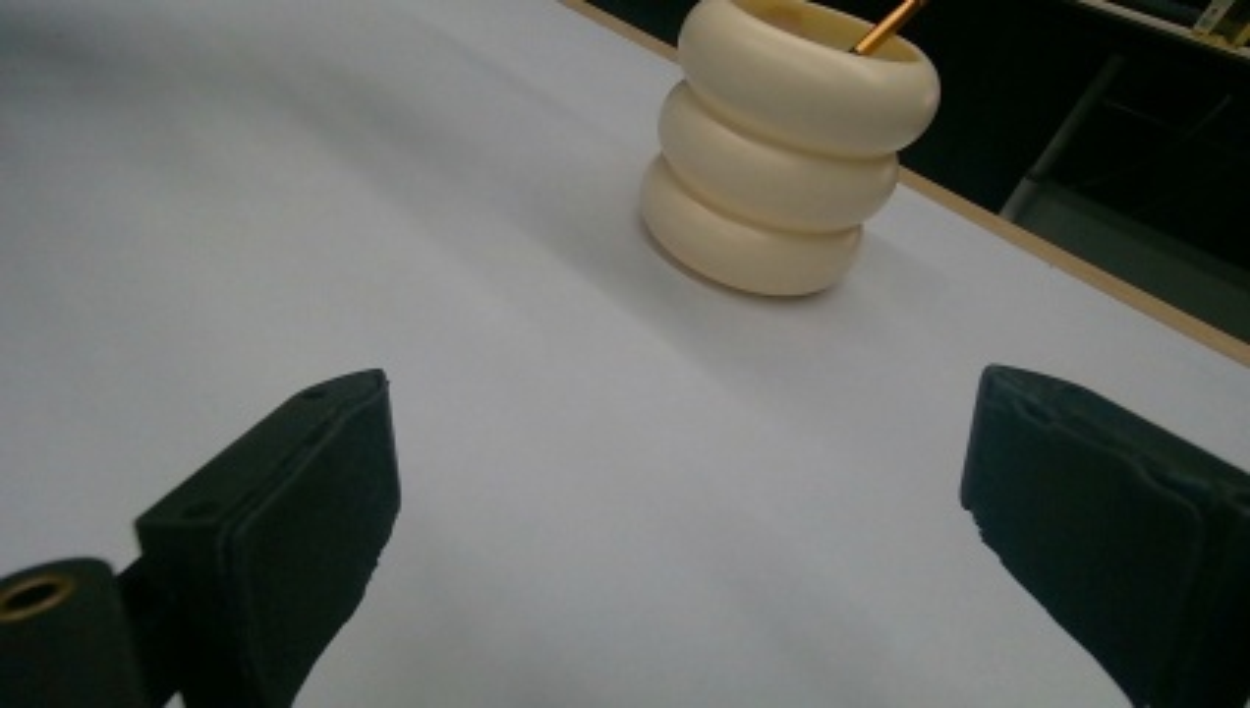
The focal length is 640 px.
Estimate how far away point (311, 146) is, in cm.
28.5
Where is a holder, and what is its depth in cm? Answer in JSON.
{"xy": [791, 140], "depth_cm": 22.9}
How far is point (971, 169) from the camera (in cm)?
158.8
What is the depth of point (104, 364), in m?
0.174
